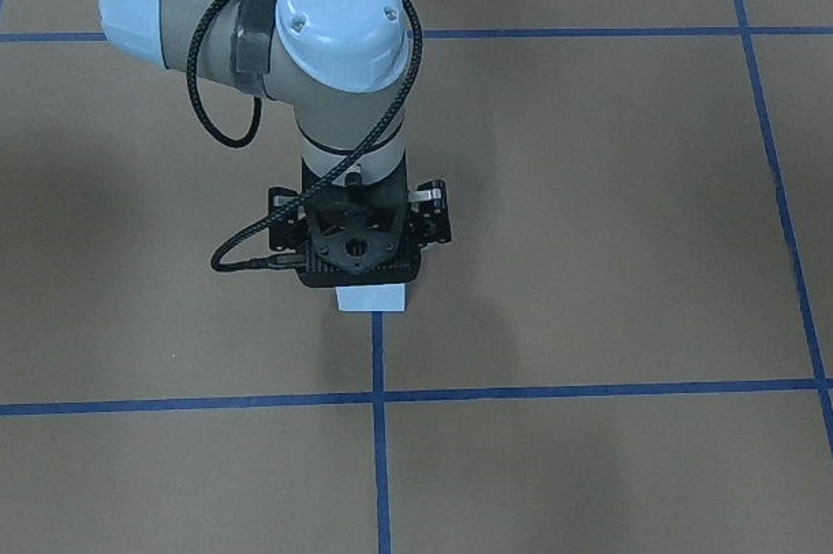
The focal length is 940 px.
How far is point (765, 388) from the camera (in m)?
0.85
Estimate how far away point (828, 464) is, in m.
0.83
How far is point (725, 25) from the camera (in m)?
1.02
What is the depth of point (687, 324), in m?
0.88
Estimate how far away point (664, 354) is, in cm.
86.4
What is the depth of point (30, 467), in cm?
79.5
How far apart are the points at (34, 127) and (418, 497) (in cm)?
52.4
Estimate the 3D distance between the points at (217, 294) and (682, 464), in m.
0.45
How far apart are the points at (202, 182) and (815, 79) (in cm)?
64.8
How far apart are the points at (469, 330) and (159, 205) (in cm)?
32.0
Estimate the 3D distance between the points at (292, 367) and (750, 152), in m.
0.51
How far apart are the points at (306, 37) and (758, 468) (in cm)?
54.4
